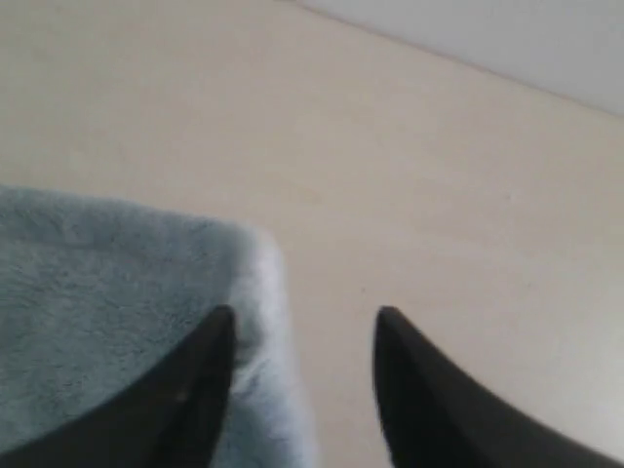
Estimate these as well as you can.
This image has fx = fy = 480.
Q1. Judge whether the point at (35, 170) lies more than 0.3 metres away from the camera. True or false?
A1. False

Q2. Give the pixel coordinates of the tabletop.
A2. (439, 195)

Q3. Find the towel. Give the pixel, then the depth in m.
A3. (107, 283), 0.208 metres

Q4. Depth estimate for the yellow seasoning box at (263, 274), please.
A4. Yellow seasoning box not visible

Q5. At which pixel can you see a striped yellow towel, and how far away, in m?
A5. Not in the image

